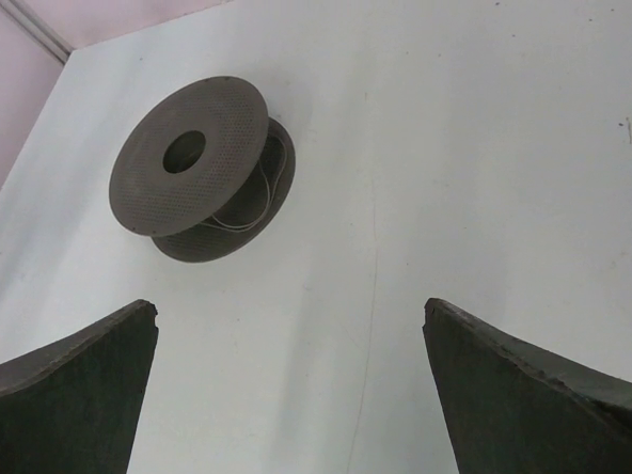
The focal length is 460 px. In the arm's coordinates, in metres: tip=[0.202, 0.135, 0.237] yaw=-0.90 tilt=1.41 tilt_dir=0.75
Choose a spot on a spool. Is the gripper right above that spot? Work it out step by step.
Spool: at (206, 159)
Going straight down, the gripper lands at: (436, 420)
Error right in the picture ≈ -0.172 m
Error up in the picture ≈ 0.250 m
Picture right, in the arm's axes = (cos(yaw), sin(yaw)) = (cos(-0.90), sin(-0.90)) = (0.622, -0.783)
Picture up, in the arm's axes = (-sin(yaw), cos(yaw)) = (0.783, 0.622)
Move = error right * picture right + error up * picture up = -0.172 * (0.622, -0.783) + 0.250 * (0.783, 0.622) = (0.089, 0.290) m
Goal = tip + move = (0.202, 0.135) + (0.089, 0.290) = (0.291, 0.425) m
Length of the move = sqrt(0.089^2 + 0.290^2) = 0.303 m
Lined up (within 0.02 m)? 0.303 >= 0.02, so no
